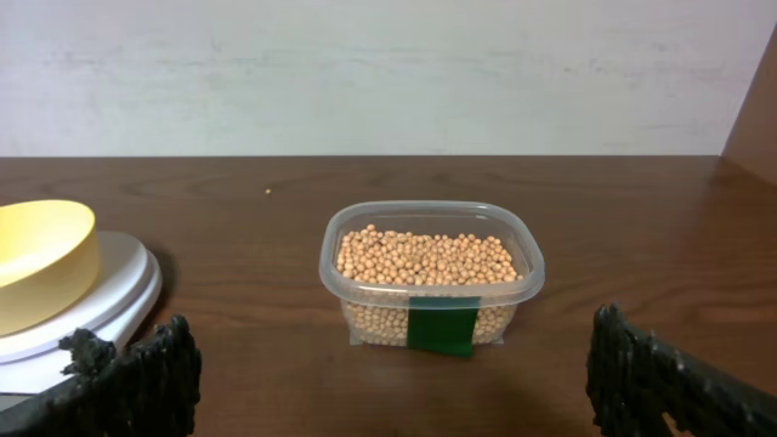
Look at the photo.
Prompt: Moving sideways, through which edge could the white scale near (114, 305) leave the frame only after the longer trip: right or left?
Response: Right

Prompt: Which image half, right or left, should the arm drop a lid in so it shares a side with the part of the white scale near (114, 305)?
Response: Left

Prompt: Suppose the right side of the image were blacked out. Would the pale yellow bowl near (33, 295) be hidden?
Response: No

